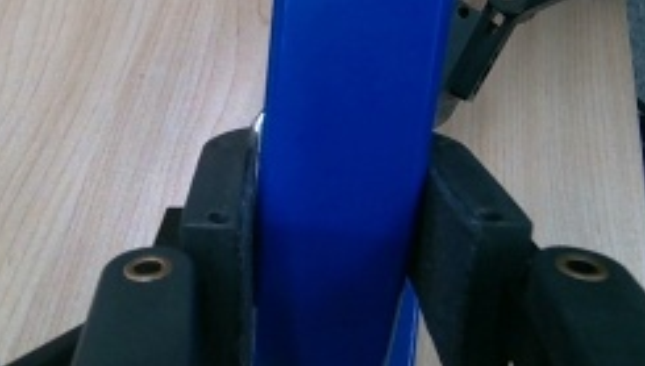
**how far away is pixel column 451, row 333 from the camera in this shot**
78 millimetres.

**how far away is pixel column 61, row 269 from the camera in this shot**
166 millimetres.

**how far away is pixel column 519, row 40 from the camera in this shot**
215 millimetres.

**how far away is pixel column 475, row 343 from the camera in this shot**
76 millimetres.

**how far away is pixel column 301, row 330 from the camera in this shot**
85 millimetres.

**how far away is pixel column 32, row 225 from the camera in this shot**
171 millimetres.

